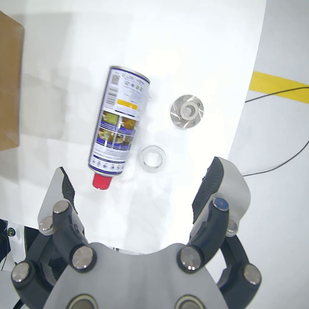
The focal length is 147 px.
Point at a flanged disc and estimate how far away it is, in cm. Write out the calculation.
Pixel: (187, 111)
Opposite edges: (175, 124), (198, 98)
Size in pixels = √((198 − 175)² + (124 − 98)²) = 35 px
True size ≈ 6.4 cm
Distance from the camera = focal length × true size ÷ size in pixels = 147 × 6.4 ÷ 35 = 26.9 cm
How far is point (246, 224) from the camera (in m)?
0.853
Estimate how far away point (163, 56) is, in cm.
25.7
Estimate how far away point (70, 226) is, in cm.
7.0
